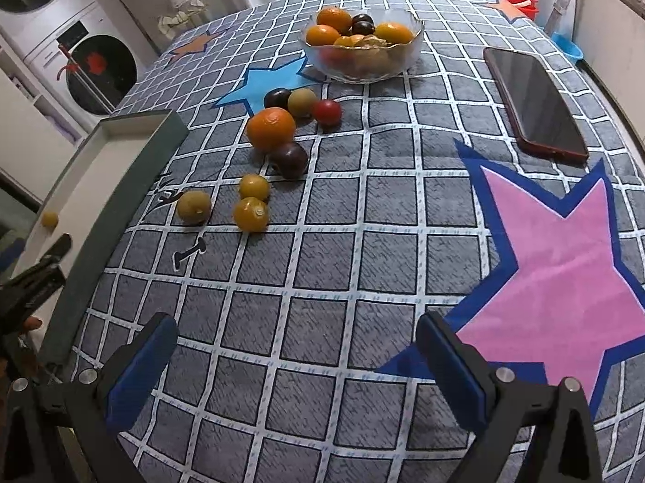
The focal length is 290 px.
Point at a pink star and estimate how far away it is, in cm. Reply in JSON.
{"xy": [522, 319], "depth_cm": 11.5}
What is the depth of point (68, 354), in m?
0.19
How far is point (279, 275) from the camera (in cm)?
17.4
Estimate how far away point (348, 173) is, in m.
0.20
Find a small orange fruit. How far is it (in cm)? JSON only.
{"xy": [270, 127], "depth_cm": 20.4}
